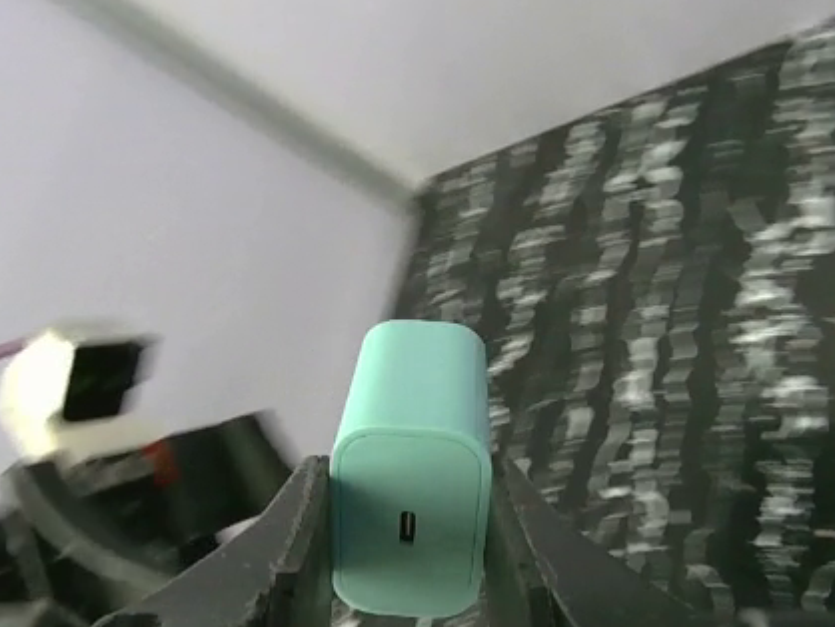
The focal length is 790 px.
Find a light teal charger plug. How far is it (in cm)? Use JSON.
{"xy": [410, 468], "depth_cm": 13.0}
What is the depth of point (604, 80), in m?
0.762
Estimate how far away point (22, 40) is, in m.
0.779
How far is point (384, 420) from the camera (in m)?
0.130
